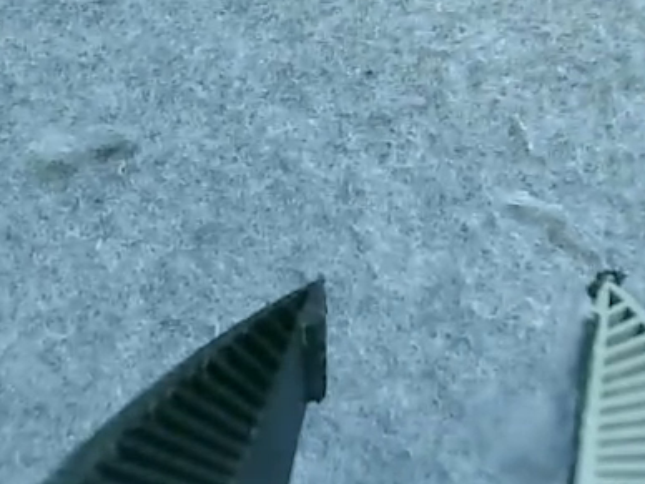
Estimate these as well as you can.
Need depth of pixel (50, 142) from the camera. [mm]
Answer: About 201 millimeters
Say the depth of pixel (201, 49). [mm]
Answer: About 198 millimeters
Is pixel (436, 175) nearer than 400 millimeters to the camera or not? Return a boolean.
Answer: True
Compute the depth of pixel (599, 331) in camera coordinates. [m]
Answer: About 0.113 meters
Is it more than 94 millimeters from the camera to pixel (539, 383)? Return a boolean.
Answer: True
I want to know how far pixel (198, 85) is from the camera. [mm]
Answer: About 195 millimeters
